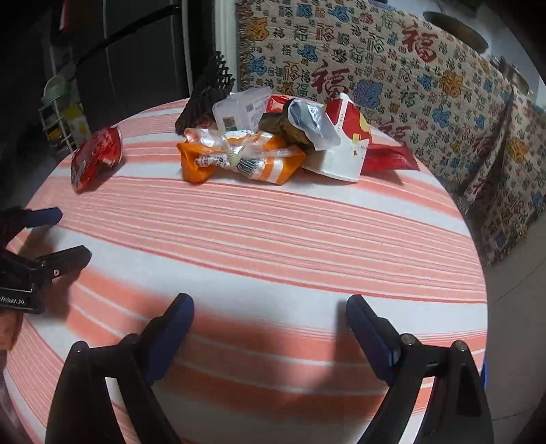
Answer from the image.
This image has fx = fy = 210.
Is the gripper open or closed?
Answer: The gripper at the bottom is open.
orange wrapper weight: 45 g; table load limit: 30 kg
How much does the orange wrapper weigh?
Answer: 45 g
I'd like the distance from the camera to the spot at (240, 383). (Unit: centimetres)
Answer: About 9.3 centimetres
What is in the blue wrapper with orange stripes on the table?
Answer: The striped wrapper is orange and white, not blue, and its contents can't be seen.
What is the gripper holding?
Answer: Nothing.
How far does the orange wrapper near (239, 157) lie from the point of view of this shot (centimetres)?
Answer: About 16.9 centimetres
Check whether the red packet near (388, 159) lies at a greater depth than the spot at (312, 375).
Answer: Yep
